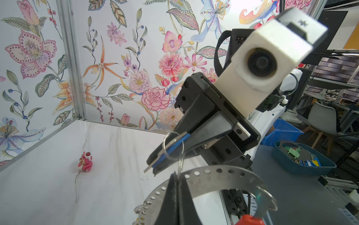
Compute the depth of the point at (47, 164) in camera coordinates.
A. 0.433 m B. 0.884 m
A. 0.433 m
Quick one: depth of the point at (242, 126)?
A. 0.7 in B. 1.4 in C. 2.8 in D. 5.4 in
D. 5.4 in
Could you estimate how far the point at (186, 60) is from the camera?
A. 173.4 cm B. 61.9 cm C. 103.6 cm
B. 61.9 cm
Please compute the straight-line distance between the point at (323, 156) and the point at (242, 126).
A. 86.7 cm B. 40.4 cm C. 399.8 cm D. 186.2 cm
A. 86.7 cm
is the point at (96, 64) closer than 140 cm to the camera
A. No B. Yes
B. Yes
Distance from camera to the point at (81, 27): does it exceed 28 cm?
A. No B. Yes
B. Yes
